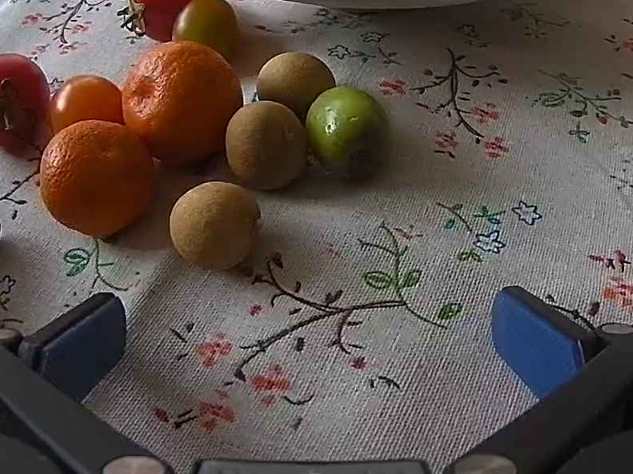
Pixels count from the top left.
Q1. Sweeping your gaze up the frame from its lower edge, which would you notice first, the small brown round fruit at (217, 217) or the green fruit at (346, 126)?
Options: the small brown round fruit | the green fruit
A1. the small brown round fruit

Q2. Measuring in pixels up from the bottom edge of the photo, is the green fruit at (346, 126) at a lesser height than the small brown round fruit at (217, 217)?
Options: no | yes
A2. no

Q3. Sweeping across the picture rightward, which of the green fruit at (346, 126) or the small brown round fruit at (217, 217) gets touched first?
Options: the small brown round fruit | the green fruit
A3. the small brown round fruit

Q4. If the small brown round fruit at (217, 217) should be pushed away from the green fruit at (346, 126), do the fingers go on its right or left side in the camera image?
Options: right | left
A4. right

